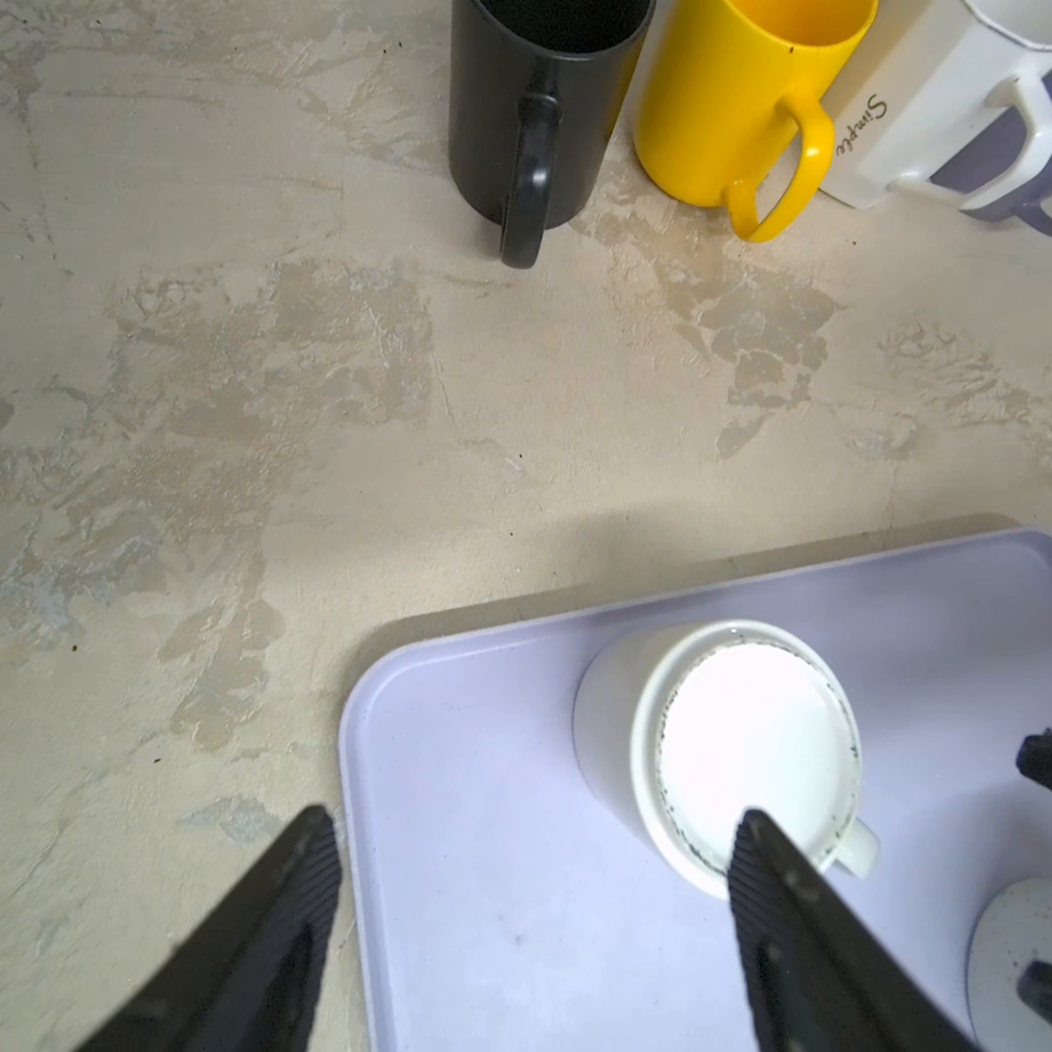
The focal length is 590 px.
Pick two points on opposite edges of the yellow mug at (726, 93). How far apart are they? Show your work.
Actual size ≈ 8.8 cm
Endpoints: (653, 72), (833, 126)
Apparent size = sqrt((833 - 653)^2 + (126 - 72)^2) = 188 px
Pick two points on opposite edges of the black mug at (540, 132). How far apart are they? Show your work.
Actual size ≈ 7.5 cm
Endpoints: (450, 130), (610, 134)
Apparent size = sqrt((610 - 450)^2 + (134 - 130)^2) = 160 px
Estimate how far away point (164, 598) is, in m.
0.25
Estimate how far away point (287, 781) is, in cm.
24.0
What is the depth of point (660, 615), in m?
0.28
